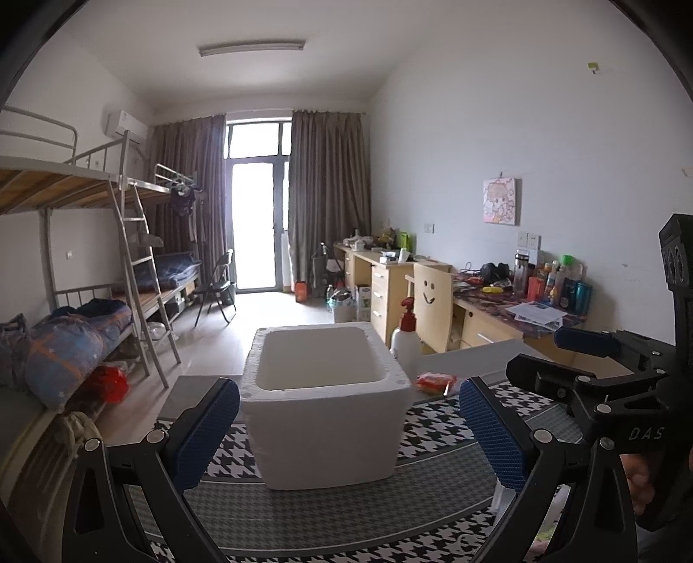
Query: the spot at pixel (331, 156) or the white foam box located at (325, 415) nearer to camera
Result: the white foam box located at (325, 415)
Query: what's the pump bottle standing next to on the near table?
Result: the white foam box
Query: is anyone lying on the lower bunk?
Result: No, there's nobody lying on it.
Query: Is the spot at pixel (464, 112) in excess of 3 m from the lens?
Result: no
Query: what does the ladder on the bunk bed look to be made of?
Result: metal
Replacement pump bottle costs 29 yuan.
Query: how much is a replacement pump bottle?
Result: 29 yuan
Query: From this vantage point, how far off is the orange packet located at (436, 383) (m)?
Result: 0.49 m
